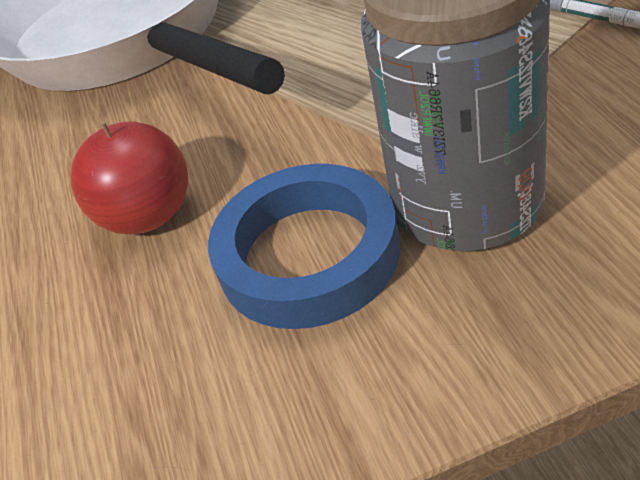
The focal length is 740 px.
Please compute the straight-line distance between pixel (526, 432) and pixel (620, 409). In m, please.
0.052m.

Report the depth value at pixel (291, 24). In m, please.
0.620m.

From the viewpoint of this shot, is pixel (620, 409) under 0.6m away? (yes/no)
Yes.

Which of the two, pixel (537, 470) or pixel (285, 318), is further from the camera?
Pixel (537, 470).

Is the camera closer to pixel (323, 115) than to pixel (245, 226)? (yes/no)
No.

